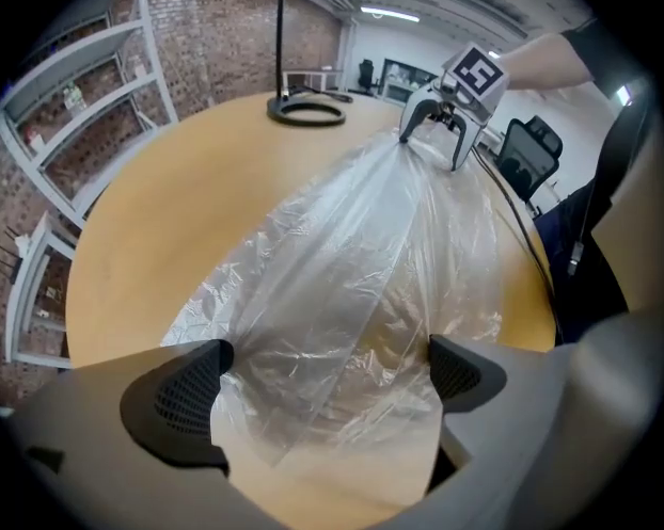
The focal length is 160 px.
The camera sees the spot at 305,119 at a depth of 22.5 cm.
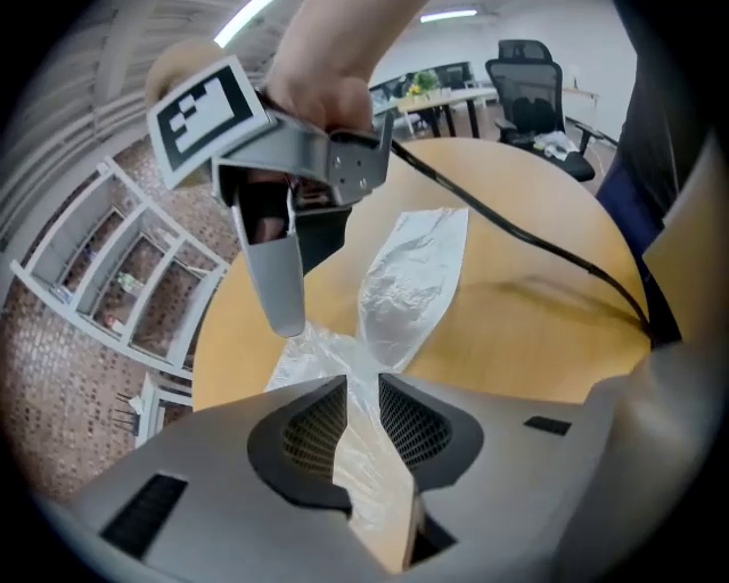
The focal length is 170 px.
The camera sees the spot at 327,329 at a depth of 21.1 cm.
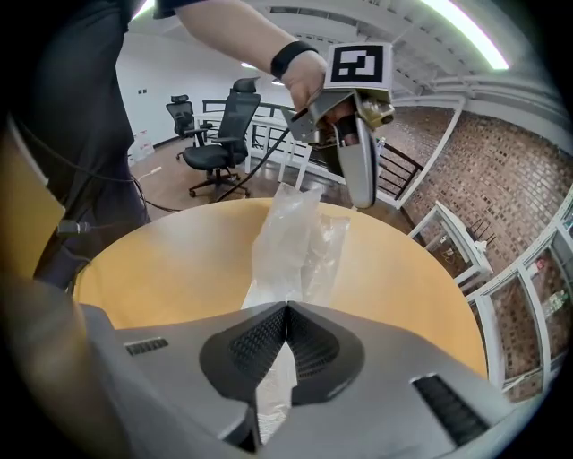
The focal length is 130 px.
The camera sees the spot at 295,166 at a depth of 231.5 cm.
